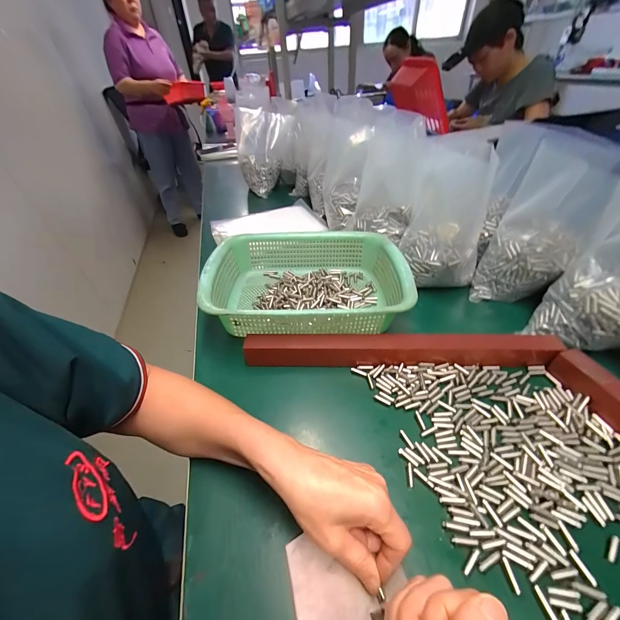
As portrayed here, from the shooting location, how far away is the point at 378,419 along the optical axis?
1.064ft

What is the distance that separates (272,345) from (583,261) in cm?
42.3

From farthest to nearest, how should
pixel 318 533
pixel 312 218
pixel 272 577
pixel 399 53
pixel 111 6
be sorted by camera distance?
1. pixel 399 53
2. pixel 111 6
3. pixel 312 218
4. pixel 272 577
5. pixel 318 533

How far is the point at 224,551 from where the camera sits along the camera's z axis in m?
0.236

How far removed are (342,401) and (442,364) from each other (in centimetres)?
13.9

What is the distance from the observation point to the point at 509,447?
0.289 m

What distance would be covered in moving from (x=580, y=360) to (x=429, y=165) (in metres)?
0.331

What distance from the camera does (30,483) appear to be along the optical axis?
0.490 ft

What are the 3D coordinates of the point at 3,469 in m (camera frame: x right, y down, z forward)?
(-0.156, 0.081, 0.143)

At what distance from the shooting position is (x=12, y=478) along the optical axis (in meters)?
0.144

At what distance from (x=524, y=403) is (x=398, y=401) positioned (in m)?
0.143

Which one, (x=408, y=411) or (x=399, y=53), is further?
(x=399, y=53)

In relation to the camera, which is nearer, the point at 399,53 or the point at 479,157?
the point at 479,157

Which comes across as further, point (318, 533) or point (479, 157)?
point (479, 157)

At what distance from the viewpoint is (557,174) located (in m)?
0.360

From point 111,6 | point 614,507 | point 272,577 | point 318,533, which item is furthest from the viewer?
point 111,6

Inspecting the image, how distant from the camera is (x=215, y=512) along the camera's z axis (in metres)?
0.255

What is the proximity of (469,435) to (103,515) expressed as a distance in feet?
1.057

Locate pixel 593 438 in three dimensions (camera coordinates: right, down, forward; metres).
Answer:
(0.294, 0.134, 0.292)

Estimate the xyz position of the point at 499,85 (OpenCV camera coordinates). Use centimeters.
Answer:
(75.1, -89.2, 111.1)

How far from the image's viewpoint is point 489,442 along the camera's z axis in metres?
0.294

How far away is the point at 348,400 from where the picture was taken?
34.7 cm

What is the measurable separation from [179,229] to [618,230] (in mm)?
2525
